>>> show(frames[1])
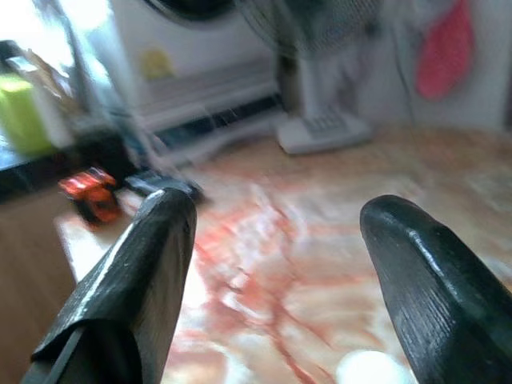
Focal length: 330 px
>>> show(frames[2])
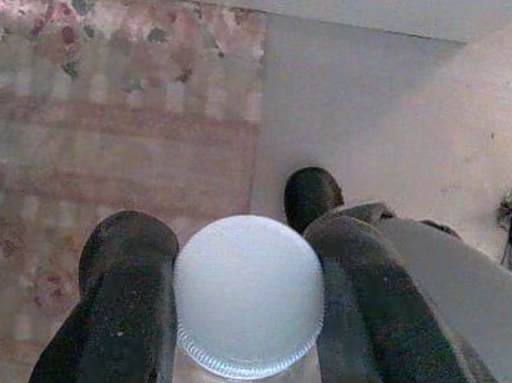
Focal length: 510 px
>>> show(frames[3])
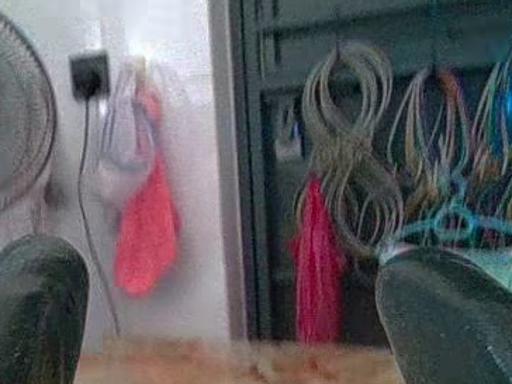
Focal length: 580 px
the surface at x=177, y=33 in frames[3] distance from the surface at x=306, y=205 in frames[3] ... 0.390 m
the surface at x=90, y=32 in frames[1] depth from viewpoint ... 0.992 m
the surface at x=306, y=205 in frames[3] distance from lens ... 1.037 m
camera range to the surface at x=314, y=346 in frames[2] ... 0.096 m
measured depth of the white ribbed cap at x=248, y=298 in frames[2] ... 0.086 m
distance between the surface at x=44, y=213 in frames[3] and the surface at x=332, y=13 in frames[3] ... 0.668 m
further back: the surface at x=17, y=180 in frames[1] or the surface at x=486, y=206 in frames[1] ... the surface at x=17, y=180 in frames[1]
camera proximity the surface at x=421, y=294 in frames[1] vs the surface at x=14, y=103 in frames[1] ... the surface at x=421, y=294 in frames[1]
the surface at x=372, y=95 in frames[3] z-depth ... 1.013 m
